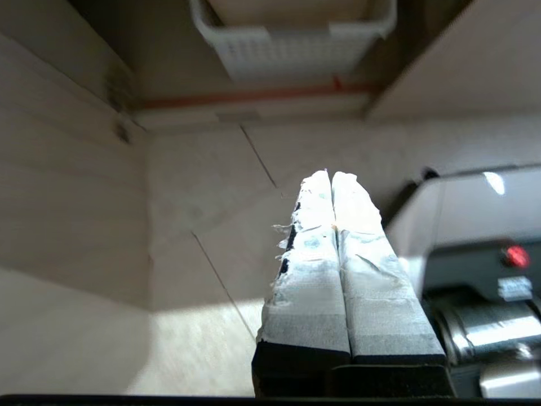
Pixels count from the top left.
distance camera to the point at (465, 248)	46.5 cm
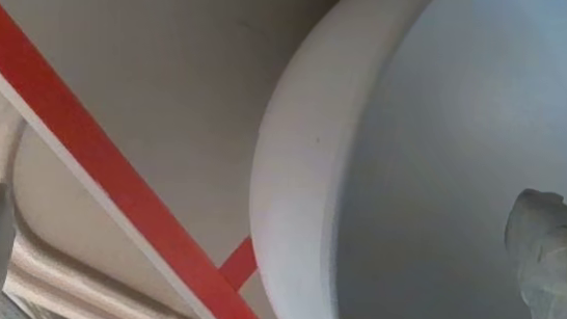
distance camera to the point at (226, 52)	16.8 cm
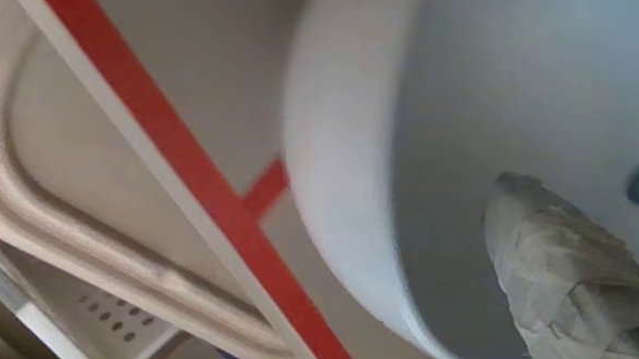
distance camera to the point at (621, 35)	19.8 cm
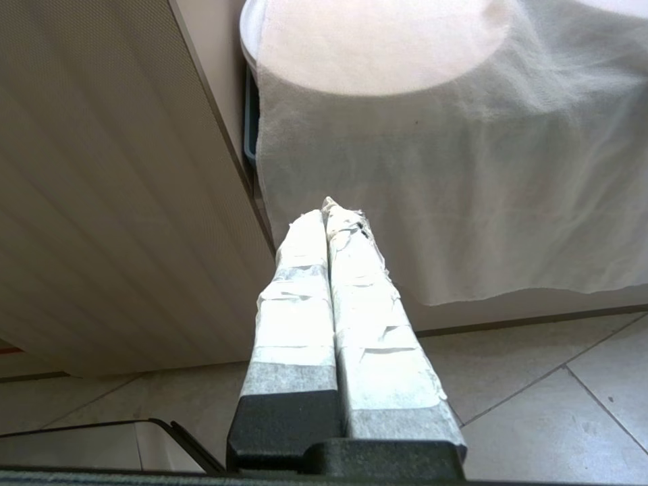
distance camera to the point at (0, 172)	30.1 cm
